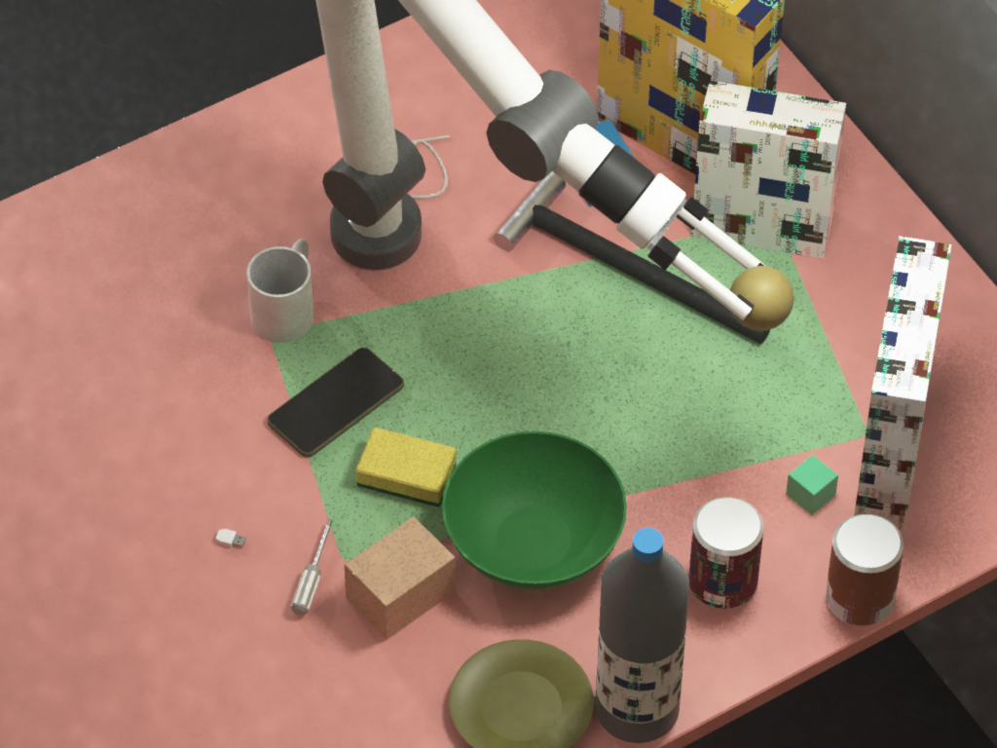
Input: Say the depth of the box @ x=902, y=380. (in meters) Leave out the unit.
Output: 3.86
Input: Estimate the real-world distance between the mug @ x=280, y=292 and the surface at x=601, y=400. (in meters) Leave out the unit.
Output: 0.39
Input: What's the as-the-crow-flies distance from the sponge @ x=405, y=467 to the plug @ x=230, y=539 (meters)? Leave out the unit.
Output: 0.20
Input: In this picture, how far from the camera is the mug @ x=280, y=292 (meters)? Leave out the unit.
Output: 4.25
Input: which of the surface at x=276, y=211 and the surface at x=74, y=138 does the camera see from farther away
Output: surface at x=74, y=138
Input: What's the distance to the surface at x=665, y=709 from the camera position (meters)? Leave out the unit.
Output: 3.87
